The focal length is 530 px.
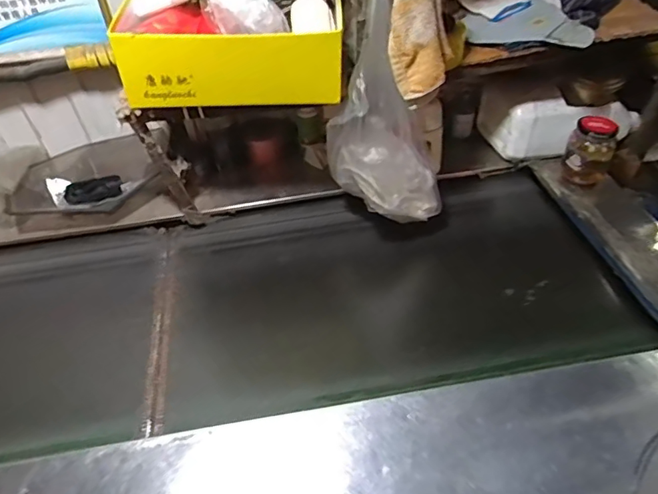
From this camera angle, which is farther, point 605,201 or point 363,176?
point 605,201

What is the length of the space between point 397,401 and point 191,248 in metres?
0.52

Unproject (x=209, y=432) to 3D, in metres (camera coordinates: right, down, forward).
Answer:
(-0.154, 0.240, 0.683)

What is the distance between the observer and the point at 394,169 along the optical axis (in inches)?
35.37

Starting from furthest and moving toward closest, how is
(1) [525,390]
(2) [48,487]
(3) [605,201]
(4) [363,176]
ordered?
(3) [605,201] → (4) [363,176] → (1) [525,390] → (2) [48,487]

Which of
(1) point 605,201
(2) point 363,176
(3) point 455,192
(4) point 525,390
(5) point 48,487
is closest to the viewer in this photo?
(5) point 48,487

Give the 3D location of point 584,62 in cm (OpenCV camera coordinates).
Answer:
(48.3, -35.0, 99.8)

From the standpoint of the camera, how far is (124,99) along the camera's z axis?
2.704ft

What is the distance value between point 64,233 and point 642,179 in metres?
1.30

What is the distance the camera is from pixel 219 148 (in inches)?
44.25

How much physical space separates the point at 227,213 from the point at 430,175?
416mm

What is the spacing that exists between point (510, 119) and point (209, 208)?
0.65 meters

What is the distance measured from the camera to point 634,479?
63.7 cm

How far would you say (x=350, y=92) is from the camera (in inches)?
32.66

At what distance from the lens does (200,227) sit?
105.1 centimetres

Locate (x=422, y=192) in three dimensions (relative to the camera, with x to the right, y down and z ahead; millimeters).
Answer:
(165, -97, 934)

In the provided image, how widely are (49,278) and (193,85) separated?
1.716 ft

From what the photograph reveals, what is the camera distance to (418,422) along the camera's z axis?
0.69m

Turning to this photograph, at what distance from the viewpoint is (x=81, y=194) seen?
108.4cm

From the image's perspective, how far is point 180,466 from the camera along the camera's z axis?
657mm

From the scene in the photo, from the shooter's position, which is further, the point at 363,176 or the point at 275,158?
the point at 275,158

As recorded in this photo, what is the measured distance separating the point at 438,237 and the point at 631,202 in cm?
39.0
